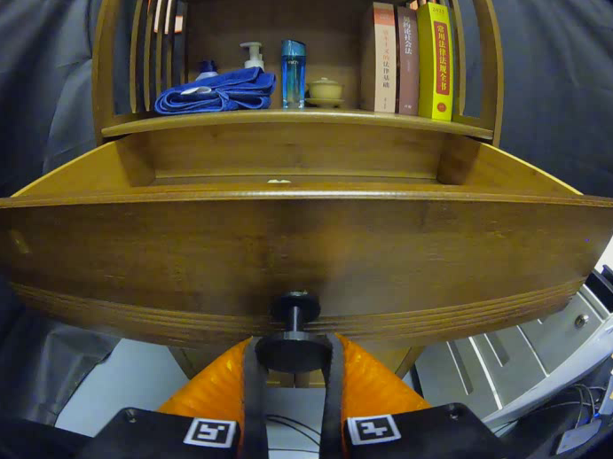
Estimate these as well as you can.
The distance from the camera to pixel [355, 229] is 13.9 cm.
The distance between the lens and pixel [257, 126] is 41.6 cm.
From the look of it, pixel [467, 369] is 46.8 cm from the camera.
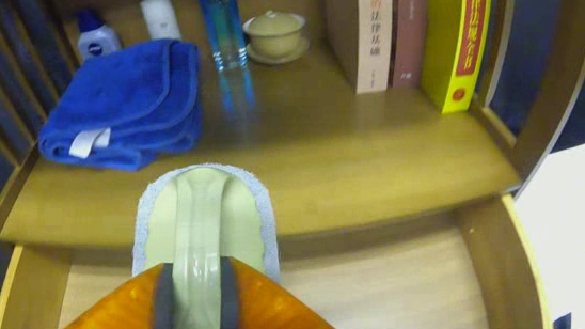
The distance from the camera to pixel [43, 315] is 28.7 cm.
The distance between the lens and pixel [345, 198] is 30.9 cm.
From the look of it, pixel [67, 106] is 32.7 cm from the camera.
